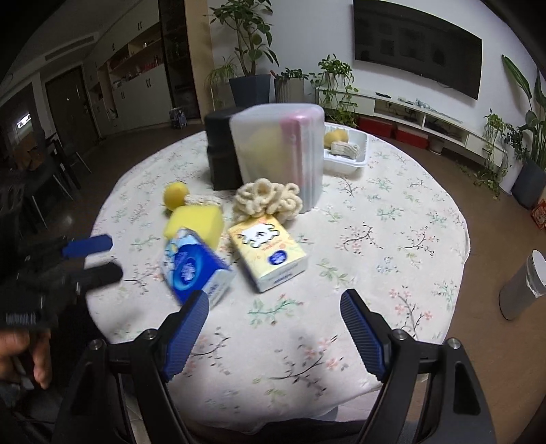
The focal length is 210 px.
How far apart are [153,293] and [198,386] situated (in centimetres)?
10.8

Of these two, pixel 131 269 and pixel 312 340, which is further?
pixel 131 269

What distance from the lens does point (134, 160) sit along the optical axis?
5.661 feet

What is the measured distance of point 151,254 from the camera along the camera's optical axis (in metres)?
0.229

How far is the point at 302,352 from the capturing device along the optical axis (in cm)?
14.9

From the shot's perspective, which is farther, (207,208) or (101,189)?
(101,189)

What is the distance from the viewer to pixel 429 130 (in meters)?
1.311

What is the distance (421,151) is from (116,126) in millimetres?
4779

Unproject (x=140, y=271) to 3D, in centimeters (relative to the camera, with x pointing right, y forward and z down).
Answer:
(-15.9, 21.1, 4.1)

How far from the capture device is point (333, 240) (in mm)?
229

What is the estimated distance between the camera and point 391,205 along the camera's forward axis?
265 mm

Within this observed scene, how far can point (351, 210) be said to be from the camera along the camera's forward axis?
262mm

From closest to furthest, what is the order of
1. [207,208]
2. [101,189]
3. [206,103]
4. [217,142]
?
[207,208] < [217,142] < [101,189] < [206,103]

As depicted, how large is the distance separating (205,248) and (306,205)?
137 millimetres

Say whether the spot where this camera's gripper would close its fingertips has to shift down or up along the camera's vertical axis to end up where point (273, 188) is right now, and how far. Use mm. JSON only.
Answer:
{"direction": "up", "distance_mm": 87}

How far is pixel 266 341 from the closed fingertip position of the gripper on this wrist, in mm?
57

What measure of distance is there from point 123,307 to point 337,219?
273 mm

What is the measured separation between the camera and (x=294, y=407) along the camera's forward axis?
117mm

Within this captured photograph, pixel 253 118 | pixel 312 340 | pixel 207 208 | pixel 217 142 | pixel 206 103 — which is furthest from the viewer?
pixel 206 103

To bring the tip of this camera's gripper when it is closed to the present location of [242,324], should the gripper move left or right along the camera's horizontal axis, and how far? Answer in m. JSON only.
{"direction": "left", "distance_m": 0.028}

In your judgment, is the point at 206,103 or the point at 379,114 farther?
the point at 206,103

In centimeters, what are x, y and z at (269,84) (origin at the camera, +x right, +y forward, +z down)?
(-3.8, 173.4, -156.2)

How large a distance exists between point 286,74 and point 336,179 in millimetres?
1790

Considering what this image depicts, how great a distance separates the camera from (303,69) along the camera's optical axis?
1528 millimetres

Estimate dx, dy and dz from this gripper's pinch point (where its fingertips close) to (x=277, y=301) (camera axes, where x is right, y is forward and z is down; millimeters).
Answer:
(3, 54, 21)

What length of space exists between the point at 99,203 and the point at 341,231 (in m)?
1.827

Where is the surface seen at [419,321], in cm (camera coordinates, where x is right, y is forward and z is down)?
(14.0, 15.2, 8.0)
